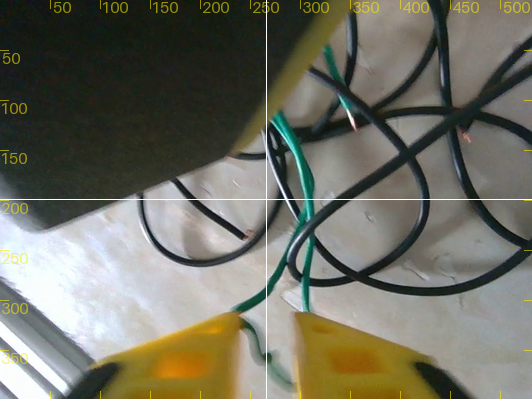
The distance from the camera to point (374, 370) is 6.5 centimetres.
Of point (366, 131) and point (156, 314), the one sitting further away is point (156, 314).
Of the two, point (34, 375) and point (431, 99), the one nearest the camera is point (431, 99).
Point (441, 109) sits 11.0 centimetres from the camera.
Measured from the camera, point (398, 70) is 11.4 centimetres away.
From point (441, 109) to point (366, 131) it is 2.6 centimetres.
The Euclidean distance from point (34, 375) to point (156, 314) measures 10.7 centimetres.
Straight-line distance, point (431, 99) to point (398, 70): 1.5 centimetres.
